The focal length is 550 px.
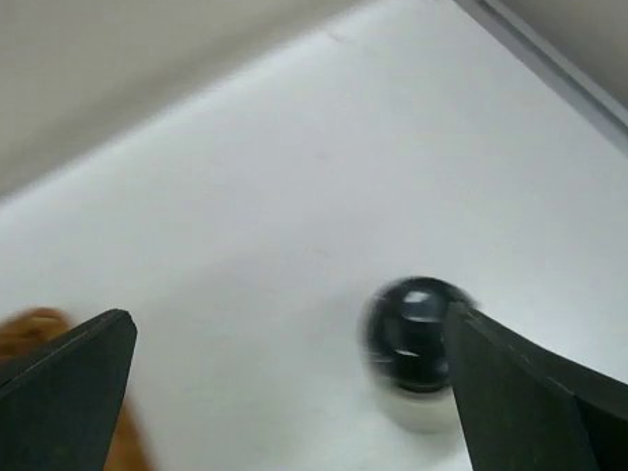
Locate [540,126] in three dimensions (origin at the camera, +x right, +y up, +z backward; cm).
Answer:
(17.9, 8.6, -43.2)

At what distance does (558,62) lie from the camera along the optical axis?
0.465m

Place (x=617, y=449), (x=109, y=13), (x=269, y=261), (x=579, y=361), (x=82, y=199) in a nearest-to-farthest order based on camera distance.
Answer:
1. (x=617, y=449)
2. (x=579, y=361)
3. (x=269, y=261)
4. (x=109, y=13)
5. (x=82, y=199)

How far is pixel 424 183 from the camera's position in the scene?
42.8cm

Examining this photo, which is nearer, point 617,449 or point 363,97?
point 617,449

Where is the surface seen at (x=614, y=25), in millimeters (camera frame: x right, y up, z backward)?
(241, 168, -438)

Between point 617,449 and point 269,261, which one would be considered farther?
point 269,261

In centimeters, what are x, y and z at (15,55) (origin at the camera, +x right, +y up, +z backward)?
(-24.7, 14.8, -44.4)

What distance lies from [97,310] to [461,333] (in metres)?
0.371

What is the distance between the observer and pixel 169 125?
0.518 metres

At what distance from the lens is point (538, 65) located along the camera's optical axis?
466 mm

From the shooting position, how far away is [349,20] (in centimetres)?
53.8

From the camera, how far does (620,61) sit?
448mm

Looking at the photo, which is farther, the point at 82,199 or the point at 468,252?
the point at 82,199

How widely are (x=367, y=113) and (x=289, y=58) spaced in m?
0.110

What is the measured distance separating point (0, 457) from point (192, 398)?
31.0 cm

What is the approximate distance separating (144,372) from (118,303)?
2.61 inches

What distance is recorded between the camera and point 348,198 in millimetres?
435

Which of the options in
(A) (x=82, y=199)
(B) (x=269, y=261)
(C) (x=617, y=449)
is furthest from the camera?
(A) (x=82, y=199)

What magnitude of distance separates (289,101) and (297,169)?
79 millimetres

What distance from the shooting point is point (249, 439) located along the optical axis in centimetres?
35.8

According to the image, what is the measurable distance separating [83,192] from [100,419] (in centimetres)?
41.9

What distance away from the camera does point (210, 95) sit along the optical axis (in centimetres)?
52.6
